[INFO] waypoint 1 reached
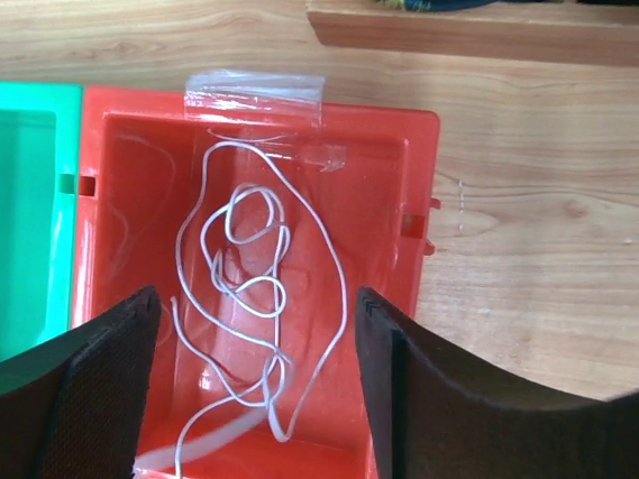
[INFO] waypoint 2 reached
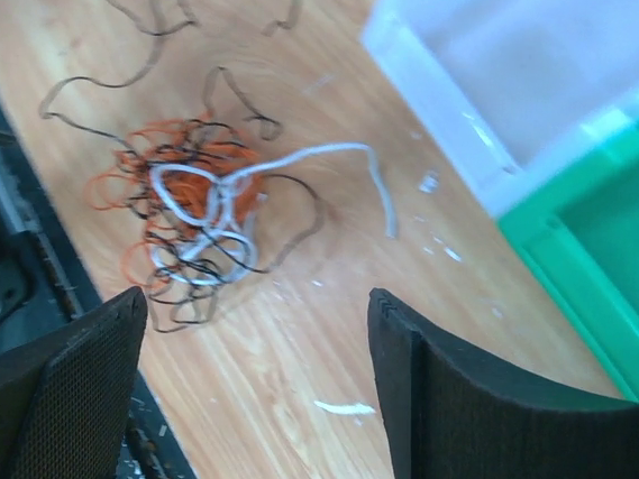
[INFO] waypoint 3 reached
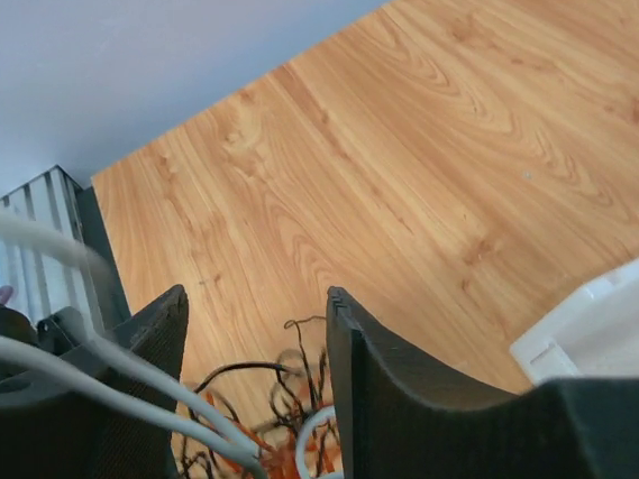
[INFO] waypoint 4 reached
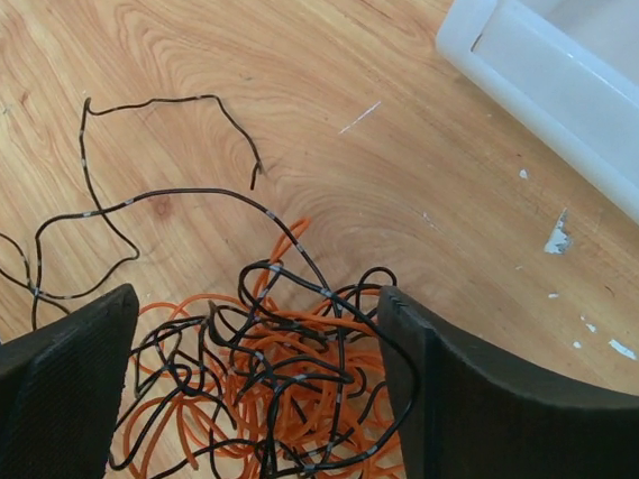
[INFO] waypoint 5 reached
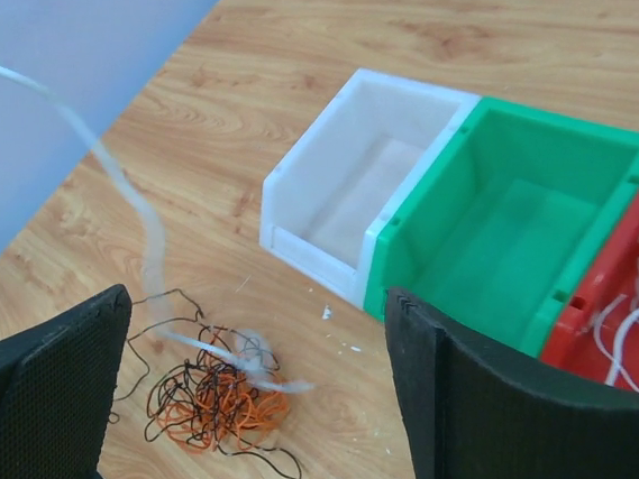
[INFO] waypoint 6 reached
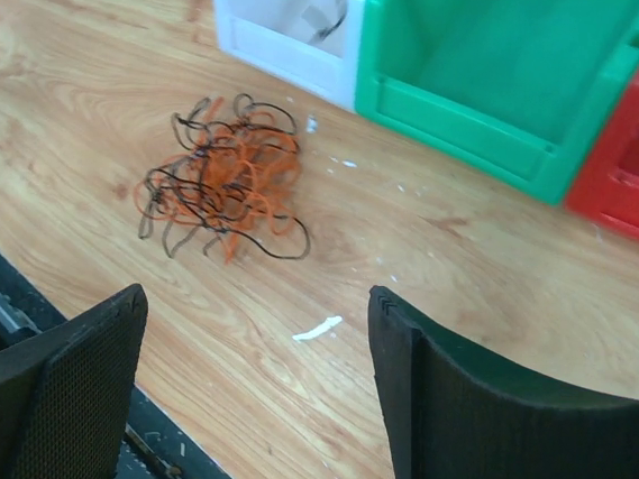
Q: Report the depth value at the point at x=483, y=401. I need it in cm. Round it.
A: around 7 cm
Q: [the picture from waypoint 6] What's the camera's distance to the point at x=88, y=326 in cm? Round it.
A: around 10 cm
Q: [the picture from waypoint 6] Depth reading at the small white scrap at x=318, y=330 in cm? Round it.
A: around 30 cm
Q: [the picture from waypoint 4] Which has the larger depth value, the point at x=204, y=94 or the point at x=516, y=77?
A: the point at x=204, y=94
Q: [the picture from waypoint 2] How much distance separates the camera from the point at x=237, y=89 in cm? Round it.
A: around 32 cm
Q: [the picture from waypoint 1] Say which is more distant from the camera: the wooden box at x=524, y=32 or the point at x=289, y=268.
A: the point at x=289, y=268
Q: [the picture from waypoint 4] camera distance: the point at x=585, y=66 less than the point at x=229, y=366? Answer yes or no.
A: yes
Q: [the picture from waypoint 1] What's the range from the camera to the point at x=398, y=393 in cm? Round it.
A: around 10 cm
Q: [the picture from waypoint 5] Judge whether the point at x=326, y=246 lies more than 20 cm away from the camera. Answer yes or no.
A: yes
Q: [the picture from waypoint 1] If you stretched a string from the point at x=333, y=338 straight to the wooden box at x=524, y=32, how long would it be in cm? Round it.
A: around 15 cm
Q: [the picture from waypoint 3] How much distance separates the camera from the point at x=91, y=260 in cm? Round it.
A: around 48 cm
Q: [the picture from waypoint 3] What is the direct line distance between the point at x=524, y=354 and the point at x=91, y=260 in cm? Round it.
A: around 41 cm
